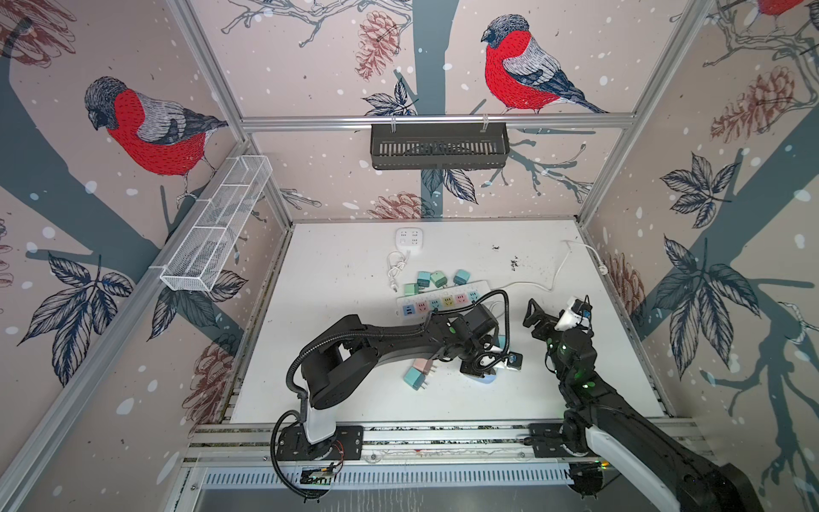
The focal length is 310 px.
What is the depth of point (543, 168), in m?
1.11
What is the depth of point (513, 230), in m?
1.21
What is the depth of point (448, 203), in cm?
123.2
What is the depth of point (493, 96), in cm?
91.8
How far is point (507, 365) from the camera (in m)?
0.69
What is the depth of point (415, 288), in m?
1.00
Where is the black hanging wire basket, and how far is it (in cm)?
(394, 146), 95.8 cm
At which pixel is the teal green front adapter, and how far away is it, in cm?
(417, 379), 82.2 cm
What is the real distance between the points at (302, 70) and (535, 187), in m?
0.87
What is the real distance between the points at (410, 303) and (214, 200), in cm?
60.1
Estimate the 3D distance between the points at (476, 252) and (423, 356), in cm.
61.5
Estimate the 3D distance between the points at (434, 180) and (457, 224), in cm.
22.4
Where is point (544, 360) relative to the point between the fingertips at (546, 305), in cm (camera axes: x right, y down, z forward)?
-3.3, 12.4, -6.9
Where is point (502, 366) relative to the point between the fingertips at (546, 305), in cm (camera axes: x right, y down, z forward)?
-15.7, 11.2, -14.1
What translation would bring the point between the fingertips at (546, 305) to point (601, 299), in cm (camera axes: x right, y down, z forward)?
24.5, 1.1, 16.2
